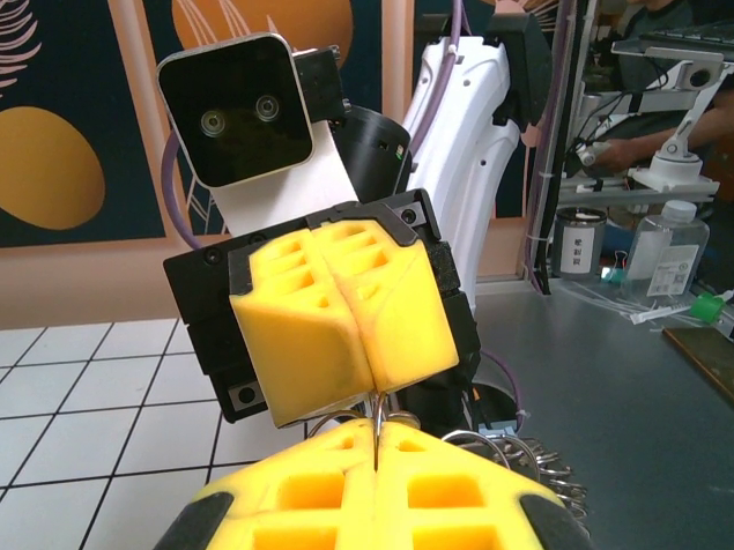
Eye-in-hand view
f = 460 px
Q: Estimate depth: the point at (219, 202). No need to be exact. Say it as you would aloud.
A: Seventeen centimetres
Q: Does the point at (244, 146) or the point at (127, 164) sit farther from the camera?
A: The point at (127, 164)
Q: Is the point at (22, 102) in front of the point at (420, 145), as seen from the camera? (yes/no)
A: No
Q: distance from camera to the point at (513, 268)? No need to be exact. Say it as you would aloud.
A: Eighty-two centimetres
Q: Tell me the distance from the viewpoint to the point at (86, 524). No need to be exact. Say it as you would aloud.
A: Forty-two centimetres
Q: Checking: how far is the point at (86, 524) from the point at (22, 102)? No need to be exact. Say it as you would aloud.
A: Fifty-five centimetres
